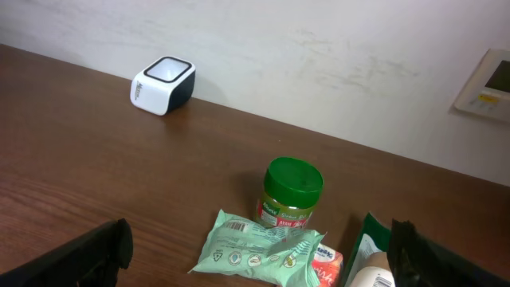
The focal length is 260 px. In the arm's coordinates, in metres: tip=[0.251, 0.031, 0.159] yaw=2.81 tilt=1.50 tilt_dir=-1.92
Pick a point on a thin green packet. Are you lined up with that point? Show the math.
Thin green packet: at (256, 252)
Where the gripper would land, going straight down: below the image
Offset right in the image ≈ 0.030 m
Offset up in the image ≈ 0.098 m
Image right, in the arm's axes = (cos(yaw), sin(yaw)) = (cos(2.81), sin(2.81)) = (-0.946, 0.326)
Image up, in the arm's axes = (-sin(yaw), cos(yaw)) = (-0.326, -0.946)
Move = offset right × image right + offset up × image up = 0.030 × (-0.946, 0.326) + 0.098 × (-0.326, -0.946) = (-0.060, -0.083) m
New position = tip + move = (0.251, 0.031) + (-0.060, -0.083) = (0.191, -0.052) m
Length of the move = √((-0.060)² + (-0.083)²) = 0.102 m
Lined up (within 0.02 m)? 0.102 ≥ 0.02, so no
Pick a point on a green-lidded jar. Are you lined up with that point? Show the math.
Green-lidded jar: at (292, 179)
Where the gripper would land, going straight down: below the image
Offset right in the image ≈ 0.062 m
Offset up in the image ≈ 0.161 m
Image right, in the arm's axes = (cos(yaw), sin(yaw)) = (cos(2.81), sin(2.81)) = (-0.946, 0.326)
Image up, in the arm's axes = (-sin(yaw), cos(yaw)) = (-0.326, -0.946)
Move = offset right × image right + offset up × image up = 0.062 × (-0.946, 0.326) + 0.161 × (-0.326, -0.946) = (-0.111, -0.132) m
New position = tip + move = (0.251, 0.031) + (-0.111, -0.132) = (0.140, -0.101) m
Length of the move = √((-0.111)² + (-0.132)²) = 0.172 m
Lined up (within 0.02 m)? 0.172 ≥ 0.02, so no
